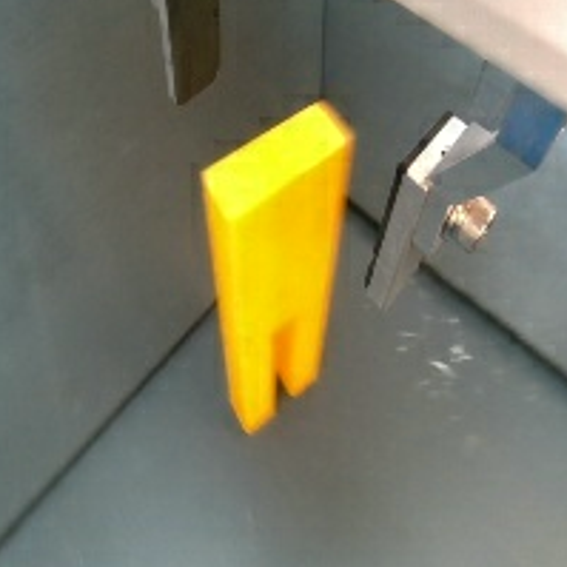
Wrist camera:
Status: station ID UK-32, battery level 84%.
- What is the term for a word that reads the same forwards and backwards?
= A palindrome.
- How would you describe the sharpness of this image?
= Slightly blurry and low in resolution.
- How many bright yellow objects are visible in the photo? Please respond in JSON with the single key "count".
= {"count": 1}
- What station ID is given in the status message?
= The station ID given is UK-32.
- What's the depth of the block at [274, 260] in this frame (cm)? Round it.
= 18
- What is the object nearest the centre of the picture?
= It is an upright yellow block with a notch cut into its lower end.
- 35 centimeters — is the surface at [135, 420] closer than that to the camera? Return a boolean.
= true
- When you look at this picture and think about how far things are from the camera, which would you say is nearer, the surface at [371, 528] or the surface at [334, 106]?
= surface at [371, 528]
